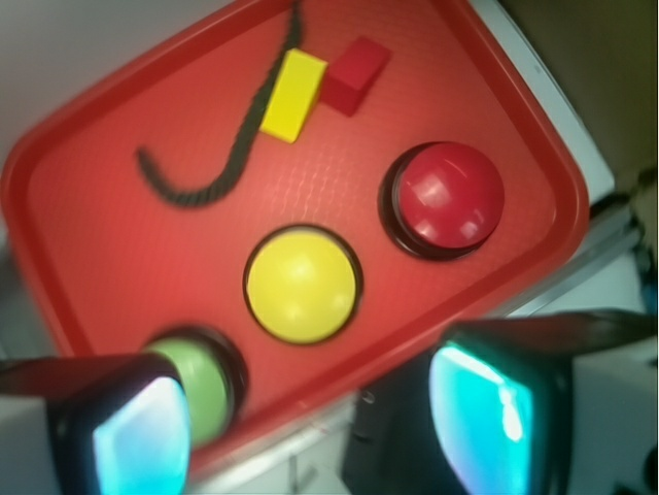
Operator: From the camera, how far is the surface at 99,314, in cm? Round it.
Robot: approximately 27cm
Operator: Say whether the surface at 584,37 sits closer to the lens than the surface at 112,39 does. Reply YES or NO.
Robot: YES
Operator: Estimate the real-world distance between the surface at 99,314 and the surface at 651,282. Use cm. Round it.
Robot: approximately 45cm
